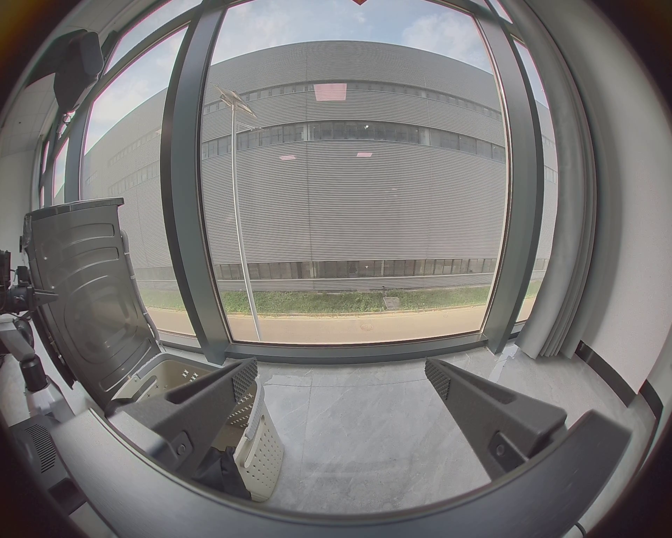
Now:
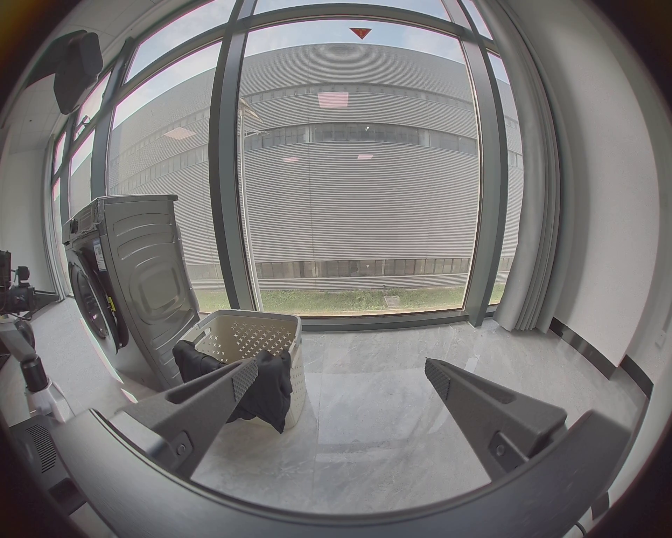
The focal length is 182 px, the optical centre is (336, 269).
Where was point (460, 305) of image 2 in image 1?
[477, 326]
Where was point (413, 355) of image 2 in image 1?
[424, 398]
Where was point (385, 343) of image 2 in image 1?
[389, 380]
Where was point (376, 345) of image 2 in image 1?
[377, 383]
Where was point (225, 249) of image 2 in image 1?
[184, 263]
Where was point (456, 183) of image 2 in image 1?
[482, 177]
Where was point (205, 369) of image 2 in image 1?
hidden
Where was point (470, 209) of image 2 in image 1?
[498, 210]
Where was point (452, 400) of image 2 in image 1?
on the gripper
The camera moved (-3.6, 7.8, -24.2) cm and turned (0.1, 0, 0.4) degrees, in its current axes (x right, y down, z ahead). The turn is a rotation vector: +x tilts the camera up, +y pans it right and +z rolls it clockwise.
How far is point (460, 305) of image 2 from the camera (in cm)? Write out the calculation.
In image 1: (477, 326)
Lens distortion: too large to triangulate
Depth: about 111.9 cm
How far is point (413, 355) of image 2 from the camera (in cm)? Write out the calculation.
In image 1: (424, 398)
Lens distortion: too large to triangulate
Depth: about 83.4 cm
